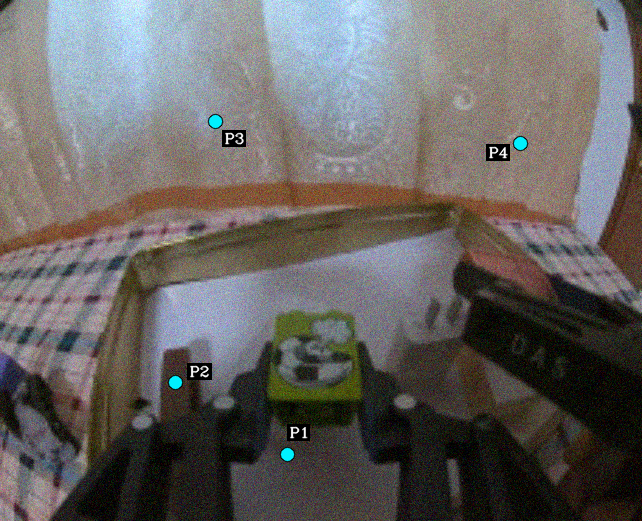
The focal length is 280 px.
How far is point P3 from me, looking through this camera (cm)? 24.4 centimeters
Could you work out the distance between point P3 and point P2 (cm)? 24.7 centimeters
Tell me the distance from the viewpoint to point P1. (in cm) 10.9 centimeters
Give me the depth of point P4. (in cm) 26.1 centimeters
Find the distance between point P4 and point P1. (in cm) 39.9 centimeters
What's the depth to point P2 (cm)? 11.2 centimeters
